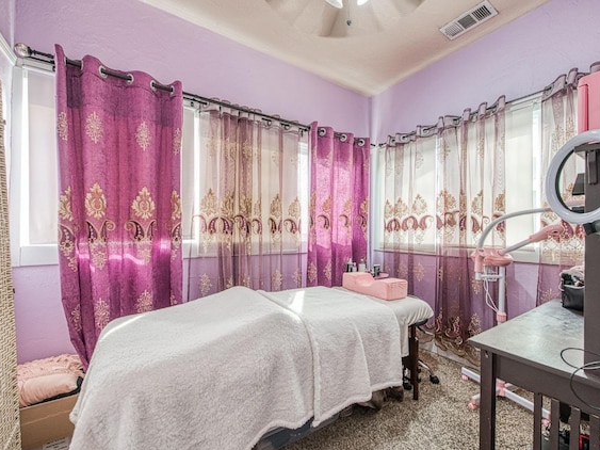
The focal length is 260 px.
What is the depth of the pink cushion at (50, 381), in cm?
136.6
